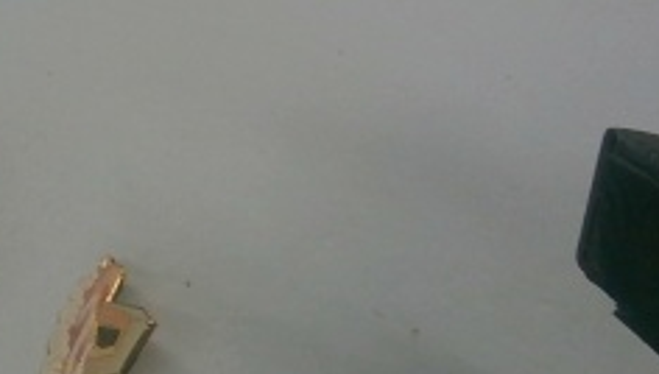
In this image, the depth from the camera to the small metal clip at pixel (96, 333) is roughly 13 centimeters.
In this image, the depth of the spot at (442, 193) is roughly 16 centimeters.
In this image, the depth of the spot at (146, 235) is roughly 16 centimeters.
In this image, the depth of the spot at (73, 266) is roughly 15 centimeters.
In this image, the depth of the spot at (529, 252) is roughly 15 centimeters.
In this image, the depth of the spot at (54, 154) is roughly 17 centimeters.
